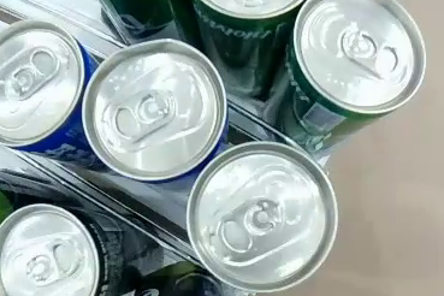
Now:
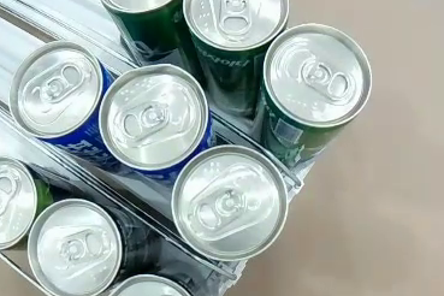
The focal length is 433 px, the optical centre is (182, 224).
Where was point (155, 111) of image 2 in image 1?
[156, 101]
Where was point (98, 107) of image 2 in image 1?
[80, 101]
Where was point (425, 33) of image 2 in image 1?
out of view
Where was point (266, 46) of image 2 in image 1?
[293, 12]
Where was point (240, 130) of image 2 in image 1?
[251, 114]
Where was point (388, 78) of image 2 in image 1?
hidden
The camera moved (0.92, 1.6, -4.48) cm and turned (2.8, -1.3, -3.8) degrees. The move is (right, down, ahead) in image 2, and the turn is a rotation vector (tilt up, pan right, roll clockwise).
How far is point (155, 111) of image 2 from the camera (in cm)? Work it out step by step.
In image 1: (156, 101)
Lens distortion: small
Corrected for the turn = (156, 101) rotated by (-2.8, 1.3, 3.8) degrees = (174, 123)
Parallax in x = 174 - 155 = 19 px
Pixels from centre = 174 - 182 = -8 px
Depth = (focal length * move right - pixels from centre * move ahead) / parallax = (433 * 0.92 - (-8) * (-4.48)) / 19 = (398.36 - 35.84) / 19 = 362.52 / 19 = 19.1 cm
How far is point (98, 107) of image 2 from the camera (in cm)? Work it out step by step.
In image 1: (80, 101)
Lens distortion: too large to triangulate
Depth by eye ~ 20.1 cm
